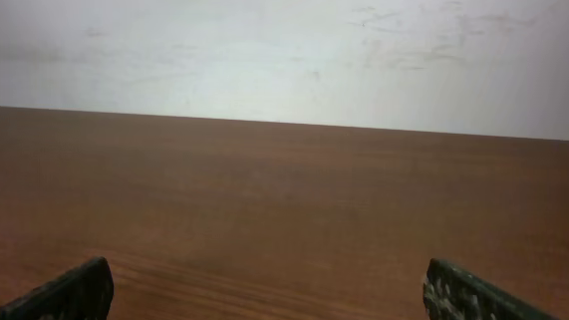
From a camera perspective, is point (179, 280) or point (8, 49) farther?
point (8, 49)

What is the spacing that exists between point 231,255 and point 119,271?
11.4 cm

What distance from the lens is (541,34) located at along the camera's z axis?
497mm

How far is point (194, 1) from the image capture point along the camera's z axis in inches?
22.41

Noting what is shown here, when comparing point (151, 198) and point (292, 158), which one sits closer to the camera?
point (151, 198)

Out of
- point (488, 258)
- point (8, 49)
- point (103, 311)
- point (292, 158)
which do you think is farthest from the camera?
point (8, 49)

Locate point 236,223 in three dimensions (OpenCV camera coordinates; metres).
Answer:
(-0.058, 0.076, 0.386)

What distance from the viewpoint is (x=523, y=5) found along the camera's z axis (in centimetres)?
48.4

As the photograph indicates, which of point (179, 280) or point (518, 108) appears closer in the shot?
point (179, 280)

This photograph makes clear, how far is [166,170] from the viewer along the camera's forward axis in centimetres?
49.3

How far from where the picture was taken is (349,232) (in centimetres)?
37.1

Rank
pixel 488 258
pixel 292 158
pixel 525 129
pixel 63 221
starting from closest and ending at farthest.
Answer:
pixel 488 258, pixel 63 221, pixel 292 158, pixel 525 129

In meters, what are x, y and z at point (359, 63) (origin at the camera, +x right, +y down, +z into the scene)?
(0.130, -0.169, 0.568)

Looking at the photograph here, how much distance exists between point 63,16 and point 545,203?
88.0 cm

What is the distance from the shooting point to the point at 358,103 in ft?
1.98

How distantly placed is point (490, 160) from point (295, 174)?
0.30m

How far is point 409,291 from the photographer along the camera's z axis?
301mm

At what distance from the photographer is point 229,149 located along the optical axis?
1.818 feet

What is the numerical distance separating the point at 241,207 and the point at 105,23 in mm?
500

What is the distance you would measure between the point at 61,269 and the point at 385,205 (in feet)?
1.22

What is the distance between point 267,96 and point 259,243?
0.35m

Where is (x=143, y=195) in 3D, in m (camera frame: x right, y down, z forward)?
(-0.194, 0.050, 0.438)

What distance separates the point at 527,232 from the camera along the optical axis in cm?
36.8
